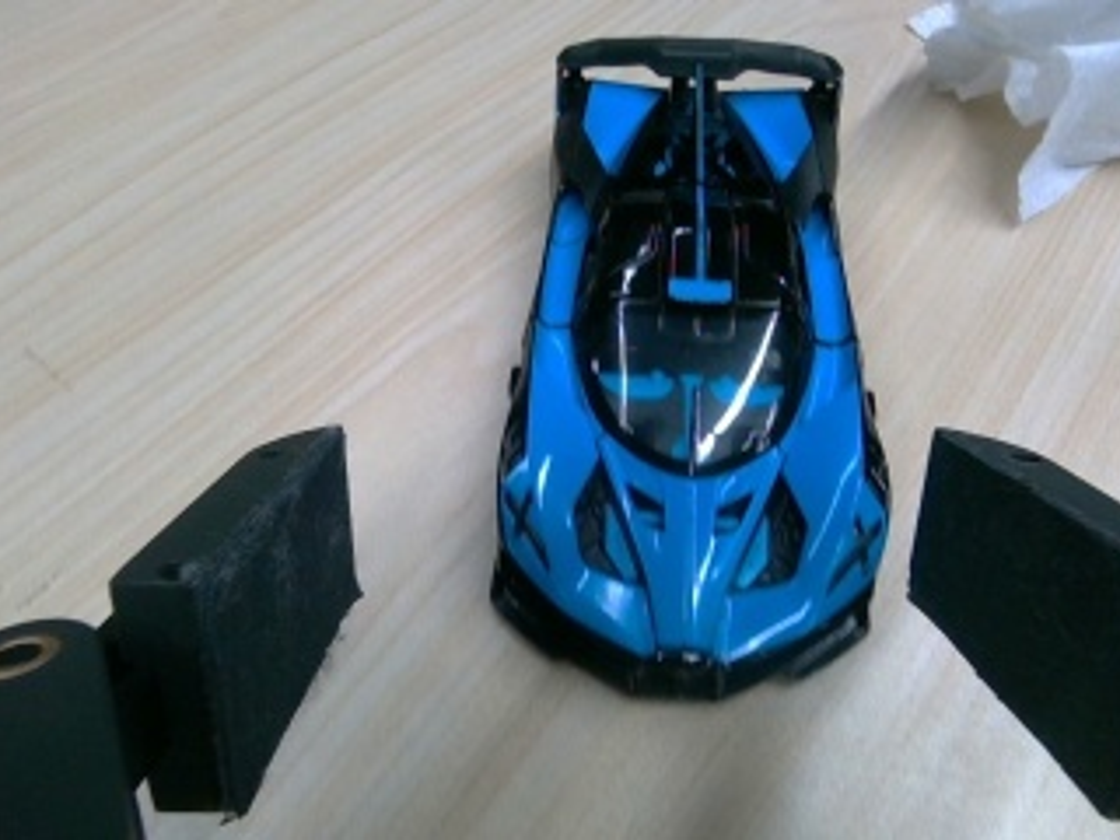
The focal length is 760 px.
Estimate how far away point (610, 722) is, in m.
0.130
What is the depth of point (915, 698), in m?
0.131
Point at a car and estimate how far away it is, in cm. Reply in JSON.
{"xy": [694, 505], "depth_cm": 12.9}
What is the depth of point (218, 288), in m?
0.187
